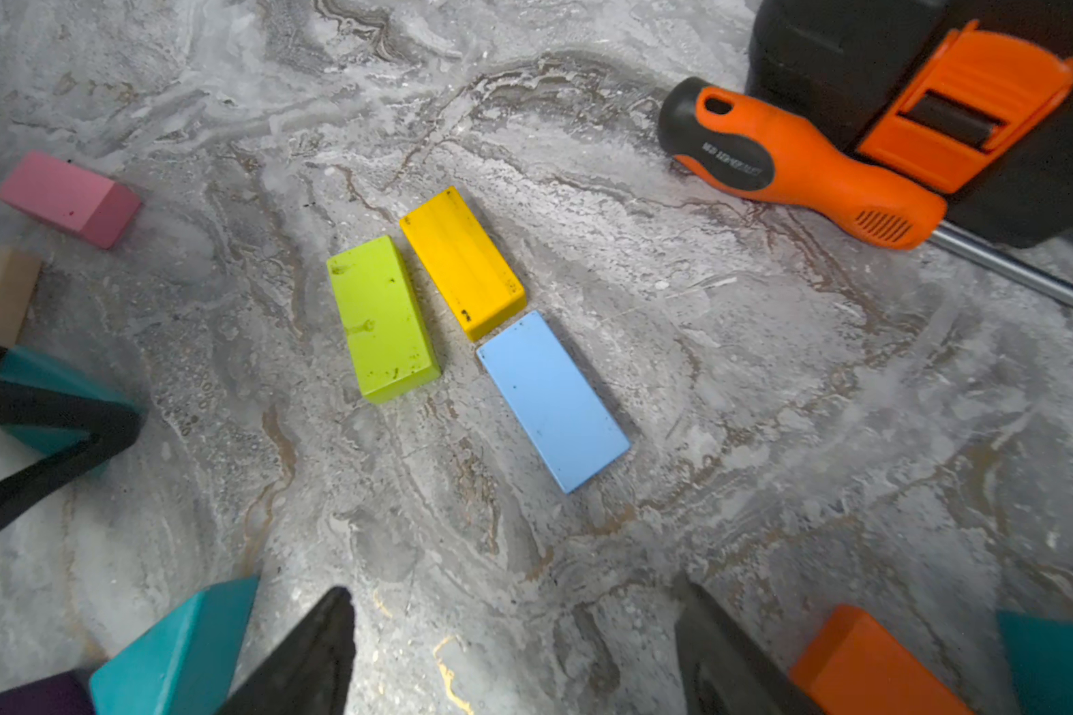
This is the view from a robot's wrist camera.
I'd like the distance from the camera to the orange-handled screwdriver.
17.5 centimetres
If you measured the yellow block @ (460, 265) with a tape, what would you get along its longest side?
6.1 centimetres
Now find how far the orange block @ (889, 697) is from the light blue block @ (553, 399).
12.7 centimetres
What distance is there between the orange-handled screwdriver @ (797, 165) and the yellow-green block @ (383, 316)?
17.0 centimetres
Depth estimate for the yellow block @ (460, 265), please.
18.9 centimetres
